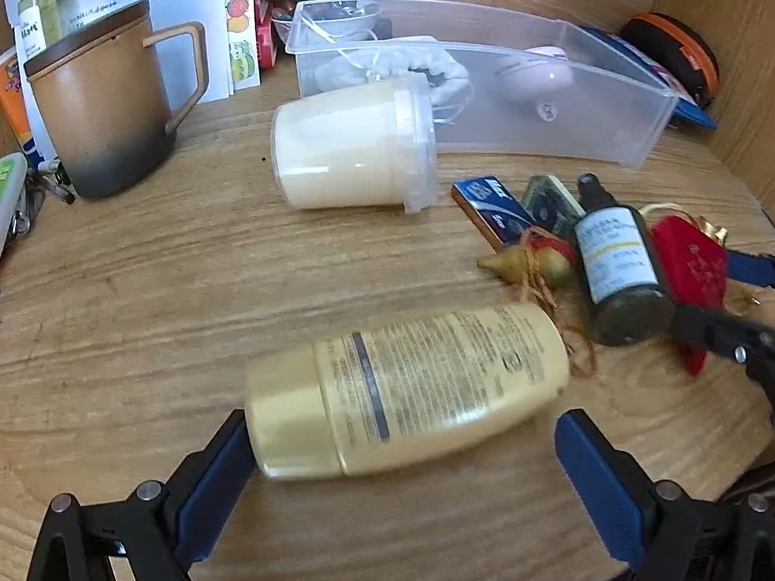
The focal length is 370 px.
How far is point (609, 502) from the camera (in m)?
0.069
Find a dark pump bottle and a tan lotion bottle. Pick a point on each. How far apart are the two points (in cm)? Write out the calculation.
Dark pump bottle: pixel (629, 306), depth ≈ 12.0 cm
Tan lotion bottle: pixel (397, 394), depth ≈ 10.0 cm
Difference across the image ≈ 9.0 cm
Depth difference = 12.0 − 10.0 = 2.0 cm
Distance = √(difference across the image² + depth difference²) = √(9.0² + 2.0²) = 9.2 cm
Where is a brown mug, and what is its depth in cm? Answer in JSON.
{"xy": [127, 129], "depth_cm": 14.4}
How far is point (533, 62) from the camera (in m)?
0.155
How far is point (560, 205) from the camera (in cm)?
16.1
